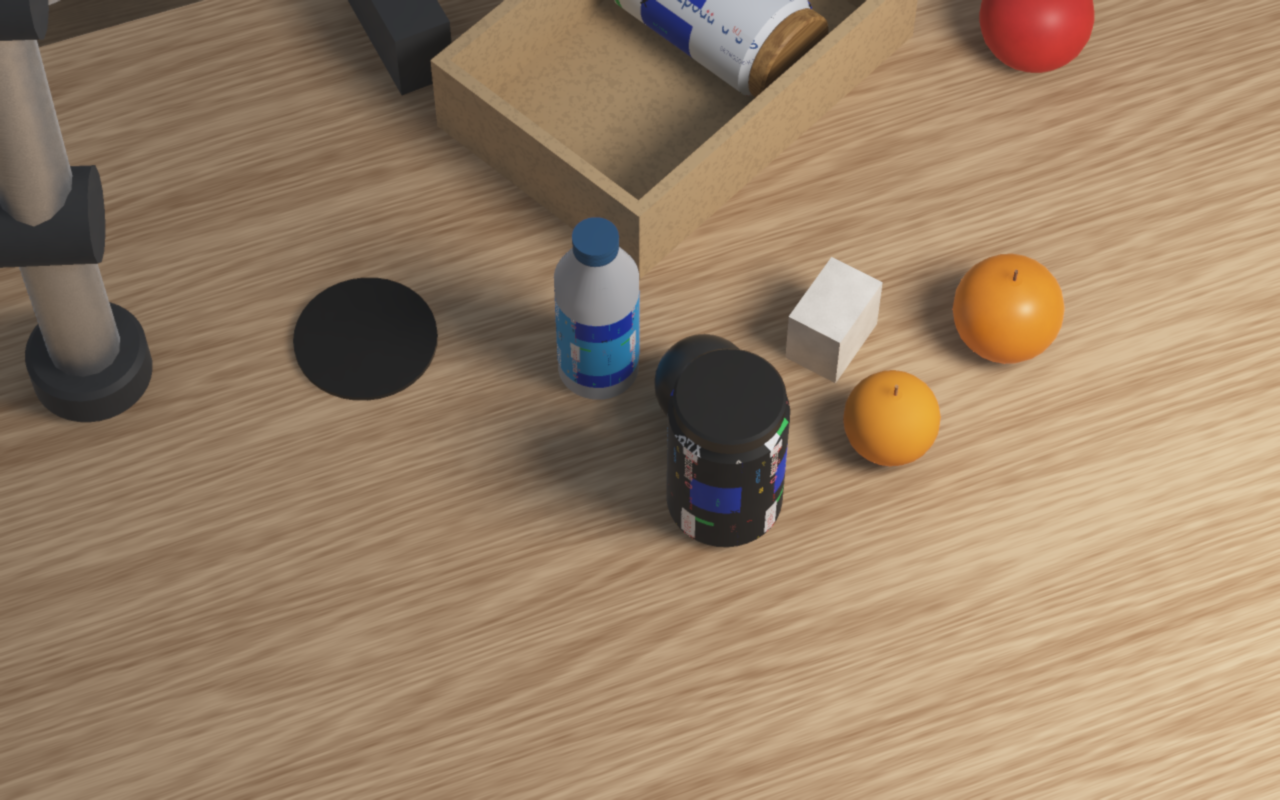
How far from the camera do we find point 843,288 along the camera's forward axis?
5.953 ft

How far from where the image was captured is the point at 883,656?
67.89 inches

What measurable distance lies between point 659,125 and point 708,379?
0.330m

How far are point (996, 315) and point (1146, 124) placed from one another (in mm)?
253

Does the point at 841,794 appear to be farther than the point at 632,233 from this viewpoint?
No

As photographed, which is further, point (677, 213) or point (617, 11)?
point (617, 11)

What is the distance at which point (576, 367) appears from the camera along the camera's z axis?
180.0 centimetres

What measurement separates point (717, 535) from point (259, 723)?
318 mm

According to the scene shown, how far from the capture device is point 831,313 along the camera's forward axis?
71.01 inches

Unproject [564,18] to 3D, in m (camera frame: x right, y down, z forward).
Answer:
(-0.056, -0.282, 1.980)

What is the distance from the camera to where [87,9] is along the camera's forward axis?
3.042 metres

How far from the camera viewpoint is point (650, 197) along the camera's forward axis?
182.5 centimetres

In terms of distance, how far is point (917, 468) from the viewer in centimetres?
179.9

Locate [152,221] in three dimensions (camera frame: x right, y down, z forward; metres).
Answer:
(-0.346, -0.127, 1.906)

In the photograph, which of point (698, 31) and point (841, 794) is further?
point (698, 31)

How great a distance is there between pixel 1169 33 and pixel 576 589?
639 mm

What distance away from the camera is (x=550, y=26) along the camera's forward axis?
1.971 m
